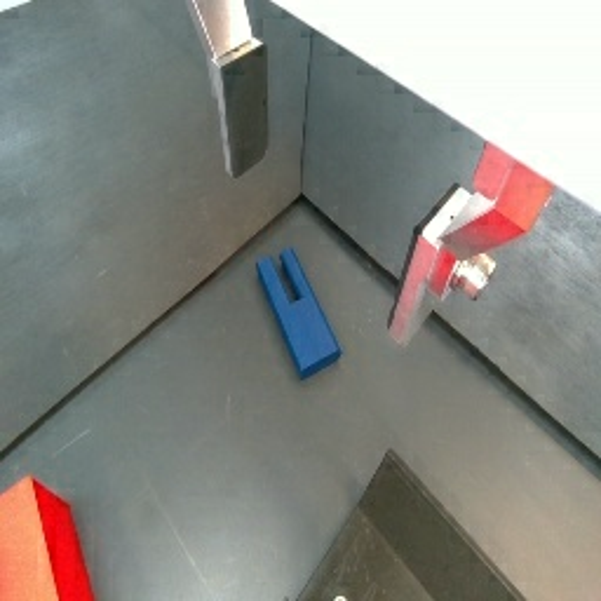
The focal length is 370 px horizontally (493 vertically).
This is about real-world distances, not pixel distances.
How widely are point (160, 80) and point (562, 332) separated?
37.2cm

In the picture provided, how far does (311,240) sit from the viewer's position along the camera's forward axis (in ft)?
1.277

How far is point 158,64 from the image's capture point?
0.323m

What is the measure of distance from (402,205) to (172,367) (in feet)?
0.788

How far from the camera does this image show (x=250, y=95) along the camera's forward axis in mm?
152

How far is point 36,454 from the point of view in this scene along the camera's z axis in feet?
0.930

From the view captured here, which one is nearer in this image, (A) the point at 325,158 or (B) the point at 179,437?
(B) the point at 179,437

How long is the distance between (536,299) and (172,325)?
31.3 cm

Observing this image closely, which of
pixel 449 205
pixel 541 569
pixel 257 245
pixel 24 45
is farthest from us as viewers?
pixel 257 245

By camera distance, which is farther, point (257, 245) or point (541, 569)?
point (257, 245)

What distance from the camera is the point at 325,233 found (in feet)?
1.293

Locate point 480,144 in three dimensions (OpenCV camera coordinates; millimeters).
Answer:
(164, -105, 320)

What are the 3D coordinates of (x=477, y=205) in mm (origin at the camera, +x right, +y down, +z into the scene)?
(49, -19, 96)

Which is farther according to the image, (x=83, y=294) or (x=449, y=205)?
(x=83, y=294)

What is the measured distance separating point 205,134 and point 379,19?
0.980 ft

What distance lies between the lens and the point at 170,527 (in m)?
0.261

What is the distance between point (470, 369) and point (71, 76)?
379 millimetres

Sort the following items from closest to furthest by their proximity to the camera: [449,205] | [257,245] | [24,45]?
[449,205] → [24,45] → [257,245]

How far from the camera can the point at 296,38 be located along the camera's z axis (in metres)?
0.394

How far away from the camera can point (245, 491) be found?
27.3 centimetres

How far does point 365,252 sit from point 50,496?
306mm

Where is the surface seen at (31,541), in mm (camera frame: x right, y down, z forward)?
(-151, 103, 211)

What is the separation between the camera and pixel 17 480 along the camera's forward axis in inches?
10.80
